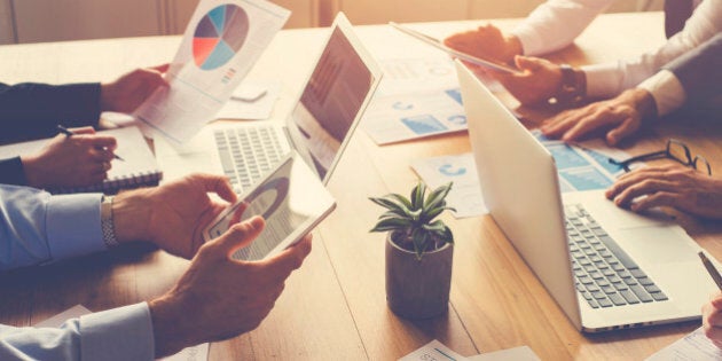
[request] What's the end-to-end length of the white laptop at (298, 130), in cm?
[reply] 35.4 cm
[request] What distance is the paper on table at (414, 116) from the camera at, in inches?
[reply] 75.2 in
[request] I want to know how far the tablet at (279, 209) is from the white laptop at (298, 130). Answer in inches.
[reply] 13.3 in
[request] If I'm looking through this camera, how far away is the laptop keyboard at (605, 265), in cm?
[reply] 149.5 cm
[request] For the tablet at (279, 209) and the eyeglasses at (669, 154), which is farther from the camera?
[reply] the eyeglasses
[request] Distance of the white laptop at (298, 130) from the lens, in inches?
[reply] 69.6 in
